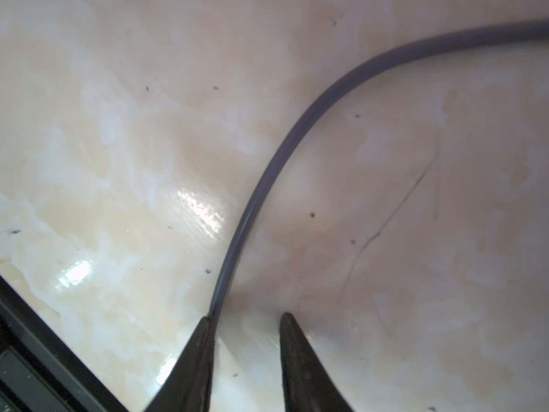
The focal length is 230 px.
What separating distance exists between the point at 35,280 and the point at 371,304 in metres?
0.151

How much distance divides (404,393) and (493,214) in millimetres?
74

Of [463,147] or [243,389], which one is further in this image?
[243,389]

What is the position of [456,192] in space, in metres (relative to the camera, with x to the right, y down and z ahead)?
(0.061, -0.005, 0.086)

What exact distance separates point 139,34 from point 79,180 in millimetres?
59

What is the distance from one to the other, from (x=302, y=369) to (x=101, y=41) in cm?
12.3

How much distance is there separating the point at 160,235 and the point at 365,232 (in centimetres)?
8.0

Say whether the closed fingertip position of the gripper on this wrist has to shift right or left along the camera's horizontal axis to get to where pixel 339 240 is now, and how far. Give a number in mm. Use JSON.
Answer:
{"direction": "right", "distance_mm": 35}

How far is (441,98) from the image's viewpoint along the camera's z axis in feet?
0.262

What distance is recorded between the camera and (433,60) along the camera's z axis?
7.7cm

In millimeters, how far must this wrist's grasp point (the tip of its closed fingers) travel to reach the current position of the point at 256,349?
12

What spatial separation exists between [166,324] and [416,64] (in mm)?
133

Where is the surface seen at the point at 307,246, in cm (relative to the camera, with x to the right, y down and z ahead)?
(1.2, 1.4, 9.1)

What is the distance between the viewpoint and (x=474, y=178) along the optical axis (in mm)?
85

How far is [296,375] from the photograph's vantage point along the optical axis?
70mm

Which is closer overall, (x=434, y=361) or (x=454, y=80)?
(x=454, y=80)

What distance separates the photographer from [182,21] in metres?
0.075

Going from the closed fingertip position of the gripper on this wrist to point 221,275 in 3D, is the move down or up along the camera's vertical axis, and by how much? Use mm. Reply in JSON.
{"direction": "up", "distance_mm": 21}

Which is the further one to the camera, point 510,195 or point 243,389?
point 243,389

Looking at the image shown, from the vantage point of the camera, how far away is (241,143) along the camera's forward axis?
83mm

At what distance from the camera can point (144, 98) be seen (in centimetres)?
8.0

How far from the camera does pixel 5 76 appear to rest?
0.079 meters

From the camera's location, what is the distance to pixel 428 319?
0.316 feet

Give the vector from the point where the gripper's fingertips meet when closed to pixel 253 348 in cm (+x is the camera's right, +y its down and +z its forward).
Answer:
(0.1, 1.0, 0.5)

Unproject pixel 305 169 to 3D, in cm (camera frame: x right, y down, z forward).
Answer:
(1.1, -1.2, 8.5)
